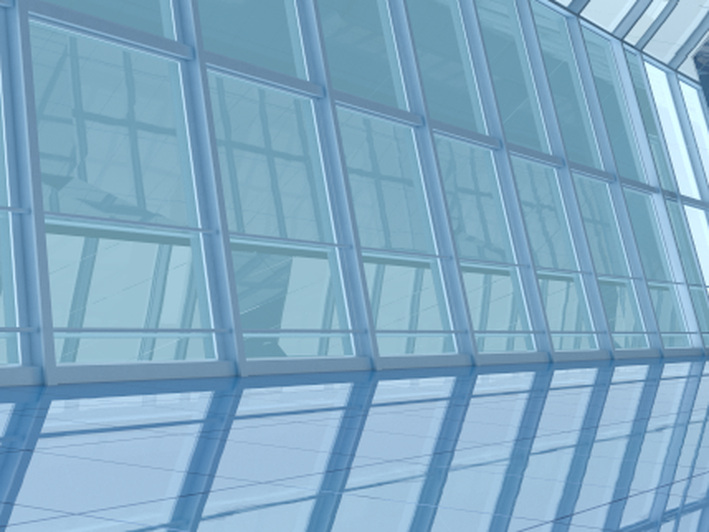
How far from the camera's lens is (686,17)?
17344 millimetres

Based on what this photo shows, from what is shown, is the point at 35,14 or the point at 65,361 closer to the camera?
the point at 35,14

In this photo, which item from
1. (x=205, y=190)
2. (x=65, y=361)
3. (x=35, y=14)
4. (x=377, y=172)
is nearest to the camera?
(x=35, y=14)

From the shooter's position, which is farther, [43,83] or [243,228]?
[43,83]

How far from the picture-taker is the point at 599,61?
3968 cm

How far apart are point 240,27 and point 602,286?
13.6 meters

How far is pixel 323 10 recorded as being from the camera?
40369 mm

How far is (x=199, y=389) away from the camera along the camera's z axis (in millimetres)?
8985

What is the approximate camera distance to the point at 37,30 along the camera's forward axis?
46.9 metres

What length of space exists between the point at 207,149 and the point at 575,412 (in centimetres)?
334

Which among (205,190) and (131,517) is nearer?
(131,517)

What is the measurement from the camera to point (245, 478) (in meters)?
5.20

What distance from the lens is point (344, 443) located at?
647 centimetres

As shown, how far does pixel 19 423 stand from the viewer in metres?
6.48

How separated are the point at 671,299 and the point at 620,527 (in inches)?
1320

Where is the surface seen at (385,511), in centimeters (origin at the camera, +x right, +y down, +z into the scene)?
(10, 69, 465)

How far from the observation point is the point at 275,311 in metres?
38.8

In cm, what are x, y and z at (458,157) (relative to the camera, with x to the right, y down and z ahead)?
(261, -265, 3625)

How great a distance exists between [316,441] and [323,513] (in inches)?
75.7

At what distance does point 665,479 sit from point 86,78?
41094mm

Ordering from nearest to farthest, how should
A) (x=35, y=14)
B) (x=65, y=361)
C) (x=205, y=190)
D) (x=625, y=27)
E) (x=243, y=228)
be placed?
(x=35, y=14) < (x=205, y=190) < (x=625, y=27) < (x=243, y=228) < (x=65, y=361)

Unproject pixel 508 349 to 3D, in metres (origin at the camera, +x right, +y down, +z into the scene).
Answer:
(3.55, 1.78, 34.33)

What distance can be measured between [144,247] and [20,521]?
38924 mm
